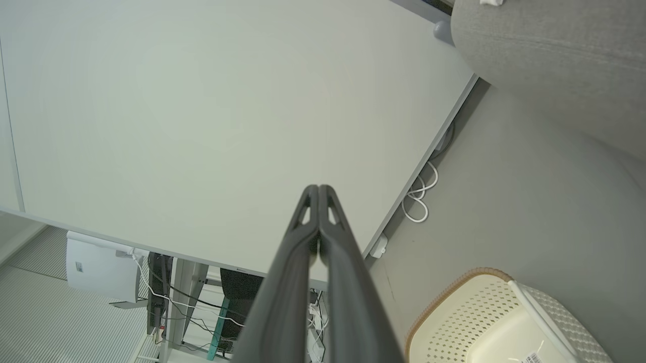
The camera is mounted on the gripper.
100 cm — is pixel (166, 157) closer than that to the camera? Reply YES or NO.
YES
Check: pixel (516, 232) nearer than 100 cm to camera? Reply YES or NO.
YES
How far does pixel (84, 141) lie from the point of view of this shot? Reply in plain English.
Roughly 67.8 cm from the viewpoint.
how far away is pixel (375, 63) from the camera in this shot
Reply in plain English.
I'd say 63.6 cm.
how far is pixel (108, 62) from pixel (327, 173) in real life
Reply in plain English.
Around 63.5 cm, point to point.
